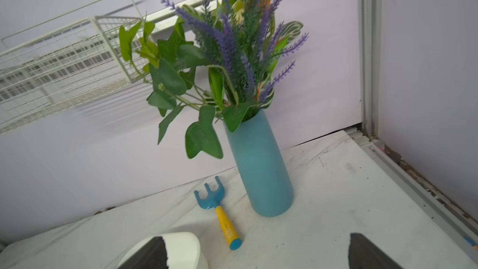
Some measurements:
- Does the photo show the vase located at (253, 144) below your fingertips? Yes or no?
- no
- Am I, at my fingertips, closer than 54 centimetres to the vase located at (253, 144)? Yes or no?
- yes
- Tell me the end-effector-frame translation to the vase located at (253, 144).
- left by 0.5 centimetres / down by 6.2 centimetres / forward by 21.2 centimetres
